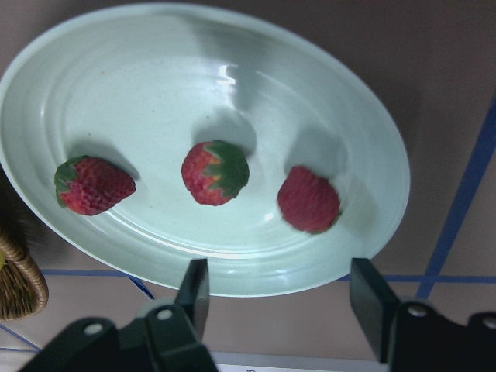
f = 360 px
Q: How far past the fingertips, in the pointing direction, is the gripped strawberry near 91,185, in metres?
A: About 0.028 metres, forward only.
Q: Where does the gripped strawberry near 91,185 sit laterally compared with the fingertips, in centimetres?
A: Around 9.4 centimetres to the left.
